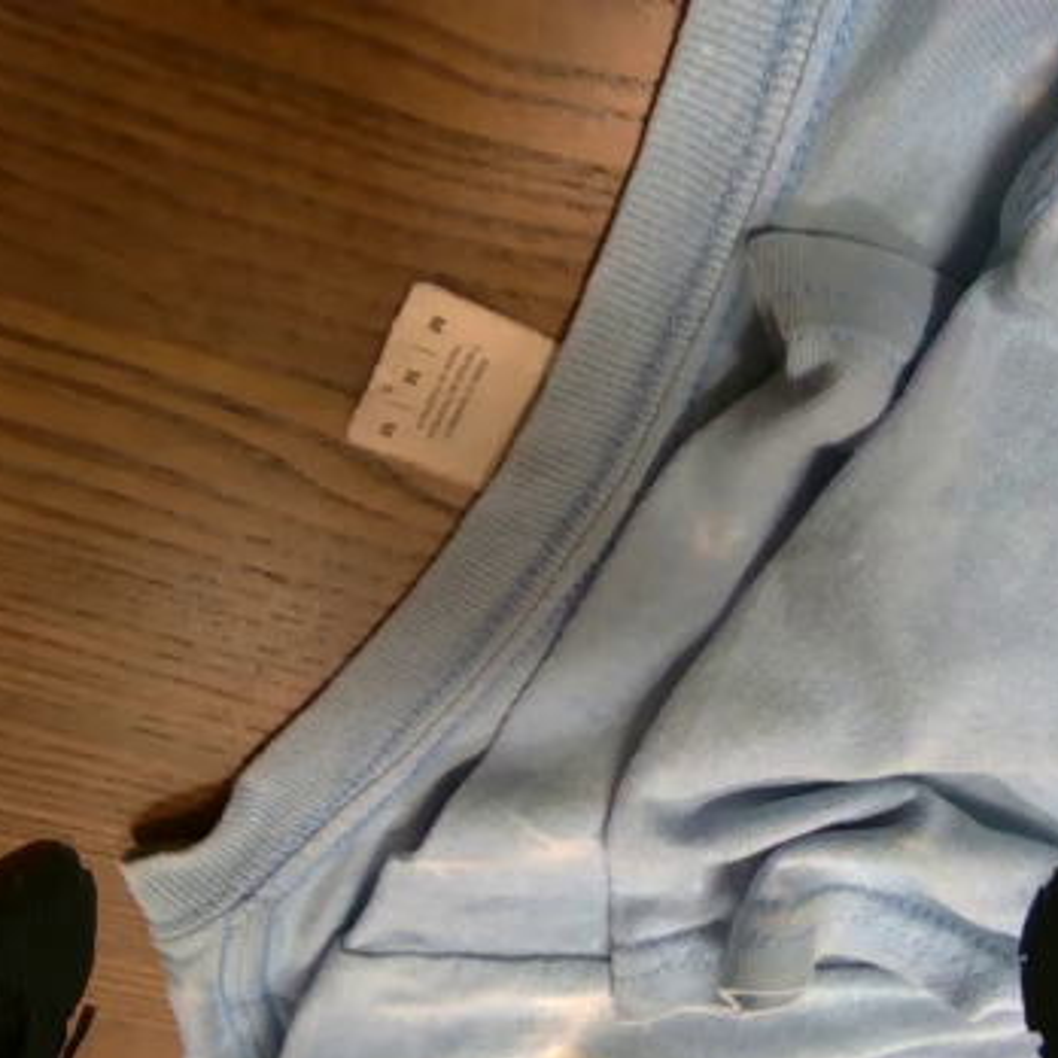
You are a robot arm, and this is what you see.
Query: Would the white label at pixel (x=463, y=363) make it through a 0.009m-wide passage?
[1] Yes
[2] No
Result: 2
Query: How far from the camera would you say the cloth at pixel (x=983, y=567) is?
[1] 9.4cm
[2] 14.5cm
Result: 2
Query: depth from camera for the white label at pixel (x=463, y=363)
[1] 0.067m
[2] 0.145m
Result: 2
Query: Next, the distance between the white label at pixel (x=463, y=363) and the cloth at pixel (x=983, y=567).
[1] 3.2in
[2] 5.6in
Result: 1
